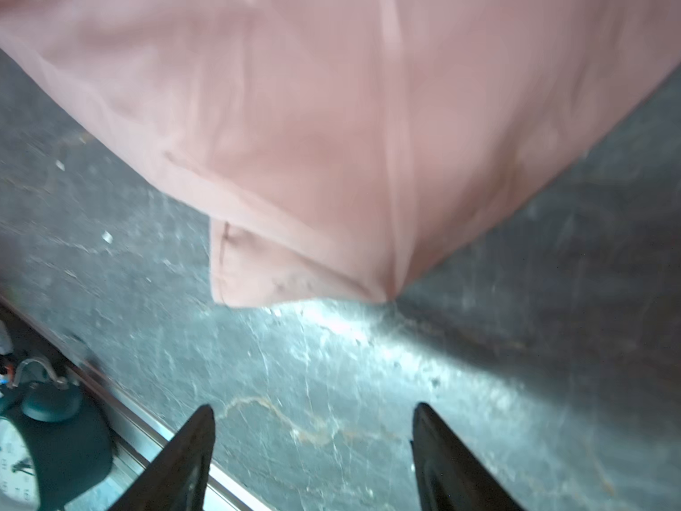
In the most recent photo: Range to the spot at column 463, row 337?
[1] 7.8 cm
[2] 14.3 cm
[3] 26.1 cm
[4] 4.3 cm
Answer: [2] 14.3 cm
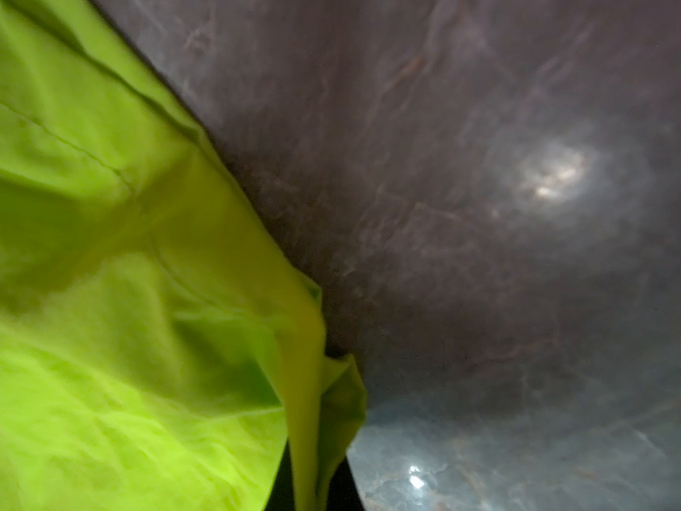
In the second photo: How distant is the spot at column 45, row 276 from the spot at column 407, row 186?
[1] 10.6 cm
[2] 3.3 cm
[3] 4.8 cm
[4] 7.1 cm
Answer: [1] 10.6 cm
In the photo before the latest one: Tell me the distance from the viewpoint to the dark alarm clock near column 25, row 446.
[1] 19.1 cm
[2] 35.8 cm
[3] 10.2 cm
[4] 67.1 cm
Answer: [1] 19.1 cm
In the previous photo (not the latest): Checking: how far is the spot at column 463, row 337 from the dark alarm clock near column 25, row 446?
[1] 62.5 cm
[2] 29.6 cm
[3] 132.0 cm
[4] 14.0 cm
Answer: [2] 29.6 cm
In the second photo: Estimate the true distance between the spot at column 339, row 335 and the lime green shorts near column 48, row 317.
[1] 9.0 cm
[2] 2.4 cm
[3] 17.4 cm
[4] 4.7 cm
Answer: [1] 9.0 cm
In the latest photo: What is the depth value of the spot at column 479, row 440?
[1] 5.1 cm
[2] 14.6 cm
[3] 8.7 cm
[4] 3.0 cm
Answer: [3] 8.7 cm
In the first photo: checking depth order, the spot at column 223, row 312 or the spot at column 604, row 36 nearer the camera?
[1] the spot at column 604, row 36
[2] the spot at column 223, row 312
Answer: [1] the spot at column 604, row 36
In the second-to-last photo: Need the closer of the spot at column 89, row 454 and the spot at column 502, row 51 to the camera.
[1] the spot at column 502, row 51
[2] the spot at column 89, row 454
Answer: [1] the spot at column 502, row 51
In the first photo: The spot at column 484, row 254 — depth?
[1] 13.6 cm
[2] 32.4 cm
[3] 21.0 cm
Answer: [1] 13.6 cm
